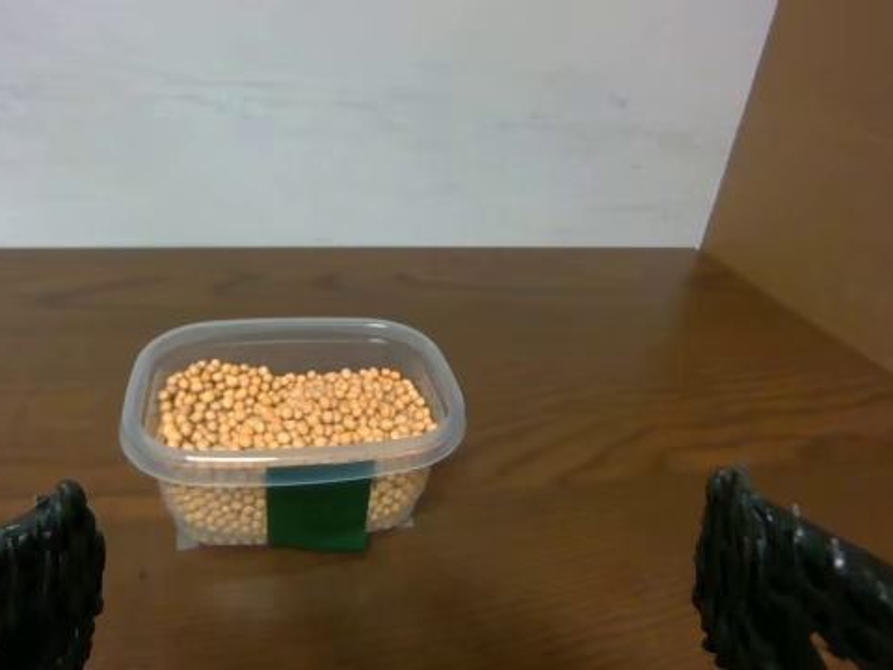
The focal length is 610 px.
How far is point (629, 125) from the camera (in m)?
0.64
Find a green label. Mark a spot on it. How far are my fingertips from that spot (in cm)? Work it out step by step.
Where the fingertips would meet: at (385, 553), depth ~ 9.5 cm
Green label: at (315, 510), depth ~ 27.3 cm
Forward = object depth - fingertip depth = 27.3 - 9.5 = 17.8 cm
Right of the fingertips ~ -3.2 cm
Down from the fingertips ~ 4.6 cm
Straight-line distance = sqrt(forward**2 + right**2 + down**2) = sqrt(17.8**2 + (-3.2)**2 + 4.6**2) = 18.7 cm
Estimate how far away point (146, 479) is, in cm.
32.7
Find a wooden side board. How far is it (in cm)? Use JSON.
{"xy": [849, 222], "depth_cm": 54.7}
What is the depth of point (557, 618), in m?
0.27
